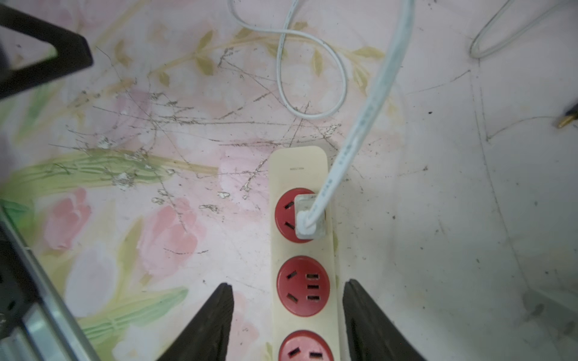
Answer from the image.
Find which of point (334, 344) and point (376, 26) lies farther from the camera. point (376, 26)
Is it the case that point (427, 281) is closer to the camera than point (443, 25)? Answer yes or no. yes
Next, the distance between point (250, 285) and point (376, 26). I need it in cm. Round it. 25 cm
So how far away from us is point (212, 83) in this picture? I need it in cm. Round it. 21 cm
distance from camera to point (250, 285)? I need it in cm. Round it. 18 cm
